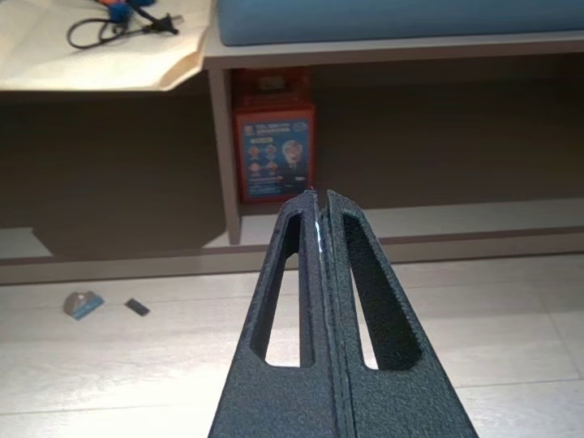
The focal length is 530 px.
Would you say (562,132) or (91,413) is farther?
(562,132)

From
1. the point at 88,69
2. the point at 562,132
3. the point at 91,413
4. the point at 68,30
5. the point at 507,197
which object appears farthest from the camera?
the point at 562,132

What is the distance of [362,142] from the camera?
1.110m

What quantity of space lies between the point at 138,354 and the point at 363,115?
695 millimetres

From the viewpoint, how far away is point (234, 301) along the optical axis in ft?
2.998

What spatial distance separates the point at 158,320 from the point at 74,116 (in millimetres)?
564

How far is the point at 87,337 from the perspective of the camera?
85.8cm

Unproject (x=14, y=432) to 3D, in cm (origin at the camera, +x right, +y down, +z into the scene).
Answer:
(-40.3, 31.0, 74.1)

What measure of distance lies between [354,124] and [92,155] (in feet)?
1.836

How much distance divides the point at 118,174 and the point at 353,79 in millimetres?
579

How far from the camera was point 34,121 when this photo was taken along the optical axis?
45.94 inches

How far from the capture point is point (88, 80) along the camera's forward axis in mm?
613

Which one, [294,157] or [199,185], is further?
[199,185]

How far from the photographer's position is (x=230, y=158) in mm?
783

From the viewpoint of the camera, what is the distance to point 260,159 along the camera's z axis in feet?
3.001

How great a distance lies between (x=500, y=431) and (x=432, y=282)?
0.901 ft

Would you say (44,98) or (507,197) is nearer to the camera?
(507,197)

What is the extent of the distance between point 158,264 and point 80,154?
13.28 inches

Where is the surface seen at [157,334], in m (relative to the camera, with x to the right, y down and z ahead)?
(-0.222, 0.191, 0.865)

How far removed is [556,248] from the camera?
0.976m

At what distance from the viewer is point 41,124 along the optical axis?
3.794 ft

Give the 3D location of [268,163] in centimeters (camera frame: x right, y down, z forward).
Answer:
(-4.1, -9.7, 92.1)

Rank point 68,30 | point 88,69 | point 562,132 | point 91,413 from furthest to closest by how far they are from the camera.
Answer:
point 562,132 > point 91,413 > point 68,30 > point 88,69
